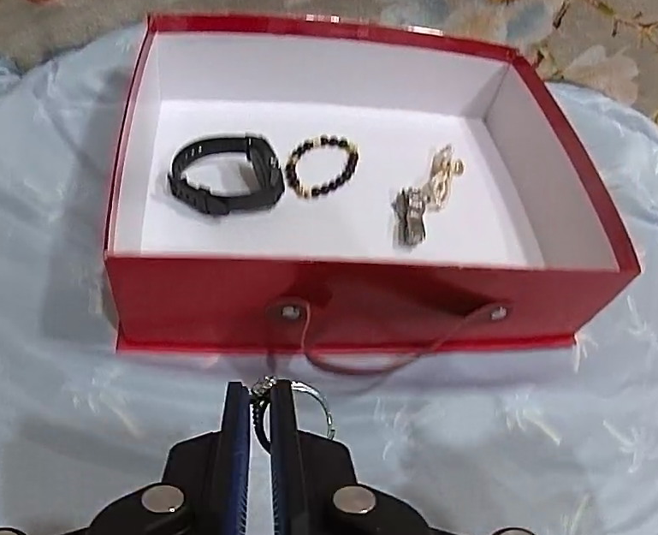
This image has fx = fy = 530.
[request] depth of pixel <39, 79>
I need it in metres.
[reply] ~0.404 m
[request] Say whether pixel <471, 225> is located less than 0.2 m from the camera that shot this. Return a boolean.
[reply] false
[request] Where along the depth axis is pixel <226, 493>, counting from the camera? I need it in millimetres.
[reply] ~76 mm
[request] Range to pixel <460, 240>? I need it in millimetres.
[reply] ~403 mm
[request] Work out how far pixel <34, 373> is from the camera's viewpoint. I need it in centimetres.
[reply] ~26.9 cm
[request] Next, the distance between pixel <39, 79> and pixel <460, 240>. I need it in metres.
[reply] ~0.392 m
